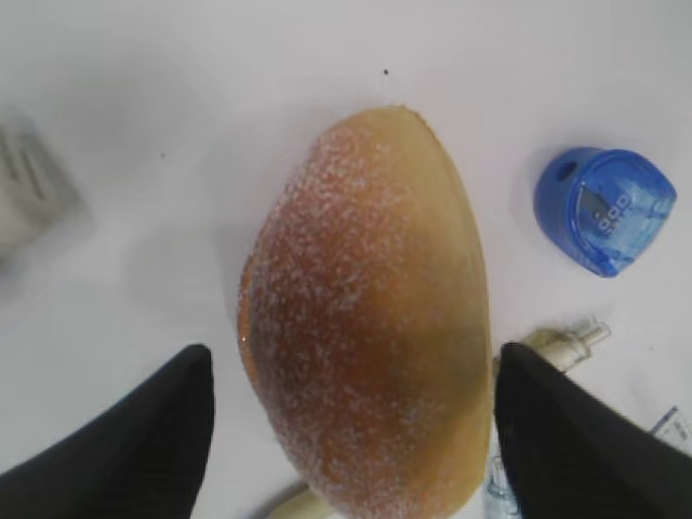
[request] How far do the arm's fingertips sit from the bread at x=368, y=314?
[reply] 2.4 cm
